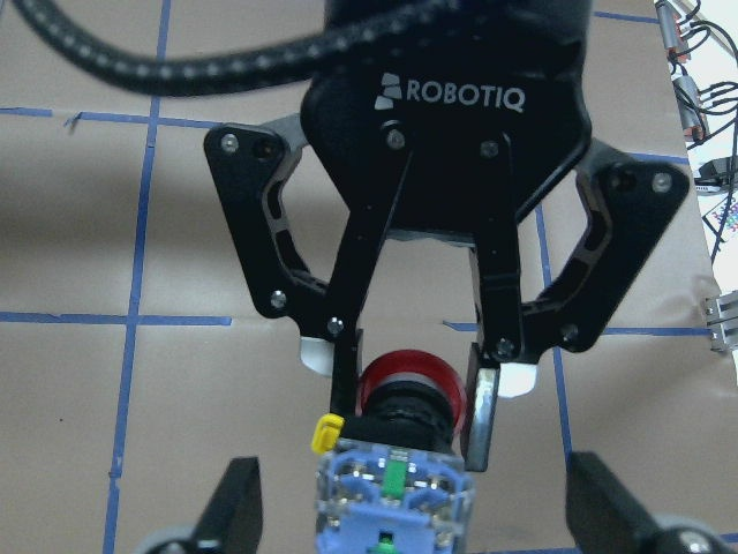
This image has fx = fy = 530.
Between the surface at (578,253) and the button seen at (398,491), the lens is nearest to the button seen at (398,491).
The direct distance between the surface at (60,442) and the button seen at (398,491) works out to 52.4cm.
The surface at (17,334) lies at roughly 54.3cm from the camera.
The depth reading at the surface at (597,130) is 73.7cm.
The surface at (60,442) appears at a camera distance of 52.0cm.
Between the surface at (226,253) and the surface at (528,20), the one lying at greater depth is the surface at (226,253).
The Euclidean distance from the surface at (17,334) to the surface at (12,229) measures 11.7cm.
